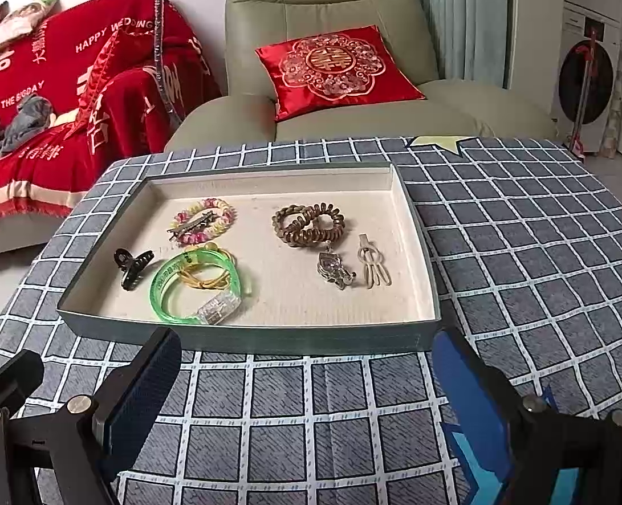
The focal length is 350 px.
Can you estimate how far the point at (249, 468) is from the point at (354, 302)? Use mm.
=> roughly 142 millimetres
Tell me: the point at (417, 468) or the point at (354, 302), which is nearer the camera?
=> the point at (417, 468)
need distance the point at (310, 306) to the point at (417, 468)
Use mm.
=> roughly 141 millimetres
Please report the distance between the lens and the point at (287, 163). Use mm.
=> roughly 452 millimetres
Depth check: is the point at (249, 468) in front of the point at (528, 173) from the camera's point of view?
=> yes
